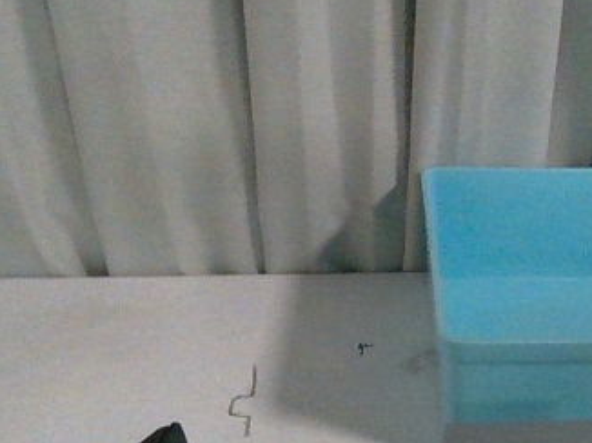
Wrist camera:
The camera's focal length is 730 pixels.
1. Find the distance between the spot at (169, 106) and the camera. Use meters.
I'd estimate 0.575 meters.
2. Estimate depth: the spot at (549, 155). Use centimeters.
That's 57.8 centimeters.
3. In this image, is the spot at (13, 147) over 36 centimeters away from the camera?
Yep
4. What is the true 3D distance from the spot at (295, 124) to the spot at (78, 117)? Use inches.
approx 6.4 inches
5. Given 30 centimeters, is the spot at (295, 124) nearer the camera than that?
Nope
